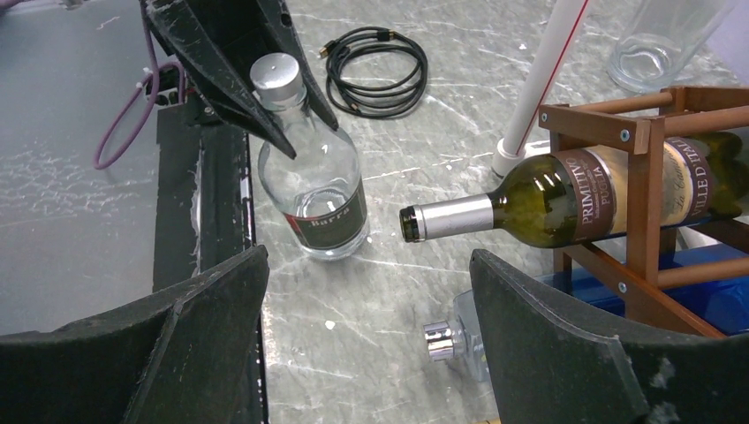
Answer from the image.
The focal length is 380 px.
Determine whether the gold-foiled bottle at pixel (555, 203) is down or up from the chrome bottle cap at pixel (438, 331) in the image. up
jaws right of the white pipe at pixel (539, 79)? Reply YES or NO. NO
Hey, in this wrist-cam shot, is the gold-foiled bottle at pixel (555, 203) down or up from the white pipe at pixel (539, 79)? down
